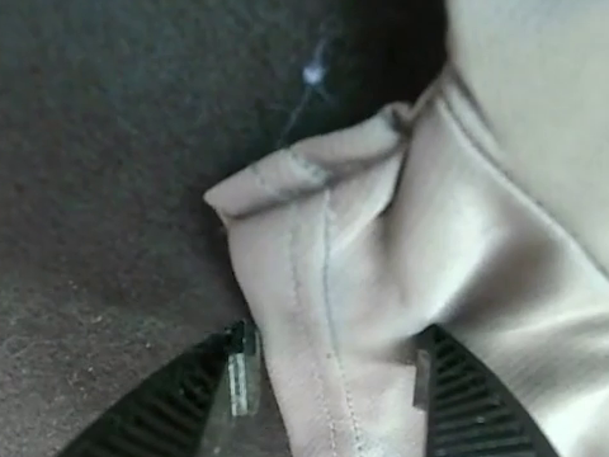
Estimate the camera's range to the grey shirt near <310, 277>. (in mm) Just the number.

105

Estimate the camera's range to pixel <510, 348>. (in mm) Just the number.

112

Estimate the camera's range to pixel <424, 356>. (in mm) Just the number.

109

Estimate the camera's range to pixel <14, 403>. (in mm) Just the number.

150

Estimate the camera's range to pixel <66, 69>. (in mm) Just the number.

88

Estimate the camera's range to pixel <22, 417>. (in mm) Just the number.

153

